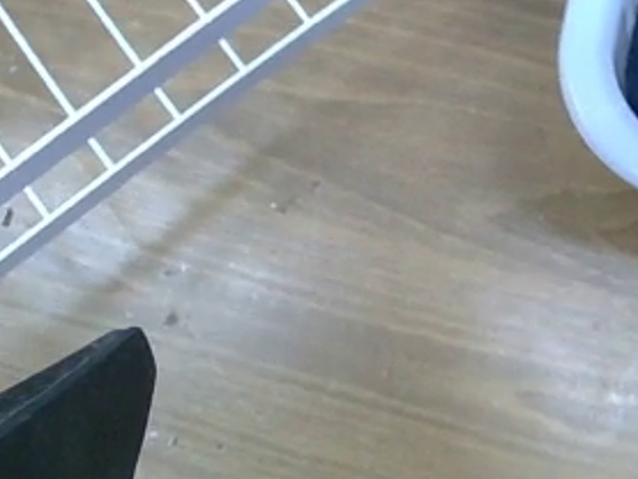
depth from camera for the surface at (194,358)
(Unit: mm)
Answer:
333 millimeters.
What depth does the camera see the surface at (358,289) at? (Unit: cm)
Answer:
33 centimeters.
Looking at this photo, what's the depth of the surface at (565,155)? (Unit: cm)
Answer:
32 centimeters.
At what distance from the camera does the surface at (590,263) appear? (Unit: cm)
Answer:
32 centimeters.
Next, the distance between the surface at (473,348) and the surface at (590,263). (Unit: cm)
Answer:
5 centimeters.
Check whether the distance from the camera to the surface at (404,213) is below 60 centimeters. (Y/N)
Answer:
Y.
